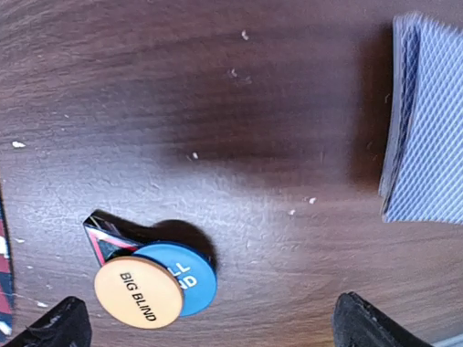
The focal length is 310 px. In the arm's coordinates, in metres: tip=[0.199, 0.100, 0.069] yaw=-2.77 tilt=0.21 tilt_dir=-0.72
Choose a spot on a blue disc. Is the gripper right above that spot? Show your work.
Blue disc: at (194, 274)
Where the gripper would land: (222, 230)
Gap right in the image ≈ -0.013 m
Gap up in the image ≈ -0.019 m
Image right, in the arm's axes = (cos(yaw), sin(yaw)) = (cos(-2.77), sin(-2.77)) = (-0.932, -0.363)
Image up, in the arm's axes = (-sin(yaw), cos(yaw)) = (0.363, -0.932)
Move = gap right · image right + gap up · image up = -0.013 · (-0.932, -0.363) + (-0.019) · (0.363, -0.932) = (0.005, 0.022) m
Goal = tip + move = (0.199, 0.100) + (0.005, 0.022) = (0.204, 0.122) m
Length of the move = √(0.005² + 0.022²) = 0.023 m
Lined up (within 0.02 m)? 0.023 ≥ 0.02, so no
